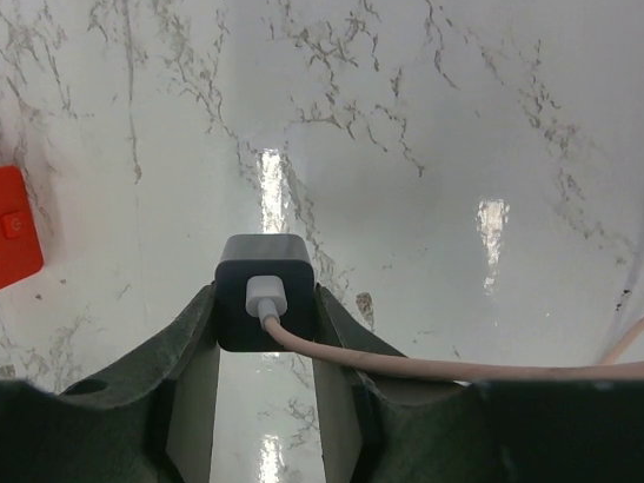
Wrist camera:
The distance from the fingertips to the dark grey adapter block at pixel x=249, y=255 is 17mm.
